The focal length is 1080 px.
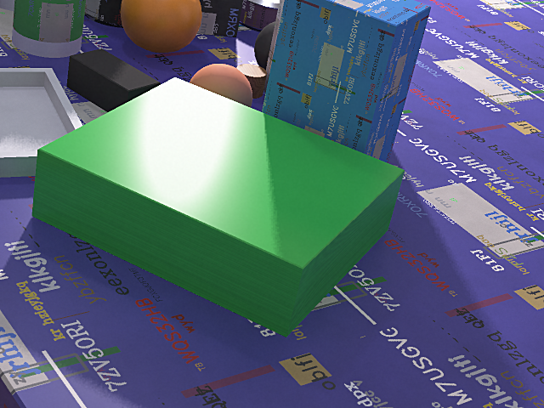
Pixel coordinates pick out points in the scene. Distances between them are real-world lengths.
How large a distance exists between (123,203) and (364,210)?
166 millimetres

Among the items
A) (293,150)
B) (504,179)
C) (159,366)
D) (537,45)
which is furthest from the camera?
(537,45)

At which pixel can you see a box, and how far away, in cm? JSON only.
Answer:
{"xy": [218, 200], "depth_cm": 72.3}

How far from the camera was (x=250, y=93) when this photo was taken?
3.005 feet

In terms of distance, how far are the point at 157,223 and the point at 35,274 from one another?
0.09m

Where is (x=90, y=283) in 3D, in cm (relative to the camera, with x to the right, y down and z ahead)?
(-11.9, 5.2, 71.0)

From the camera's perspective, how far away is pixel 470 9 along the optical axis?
4.420 ft

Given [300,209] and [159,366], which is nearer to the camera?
[159,366]

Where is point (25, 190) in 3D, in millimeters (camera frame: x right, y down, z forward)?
(-181, -10, 793)

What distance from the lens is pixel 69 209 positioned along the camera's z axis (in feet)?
2.44

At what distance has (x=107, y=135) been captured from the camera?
771 mm

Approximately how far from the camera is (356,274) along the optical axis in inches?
30.66

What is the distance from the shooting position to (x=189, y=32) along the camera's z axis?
1.03 metres

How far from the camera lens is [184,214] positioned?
700 mm

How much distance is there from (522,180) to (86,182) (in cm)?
41.8

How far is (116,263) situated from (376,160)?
8.48 inches

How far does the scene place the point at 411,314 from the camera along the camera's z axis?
2.455 feet

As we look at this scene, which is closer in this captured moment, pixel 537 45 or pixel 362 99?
pixel 362 99
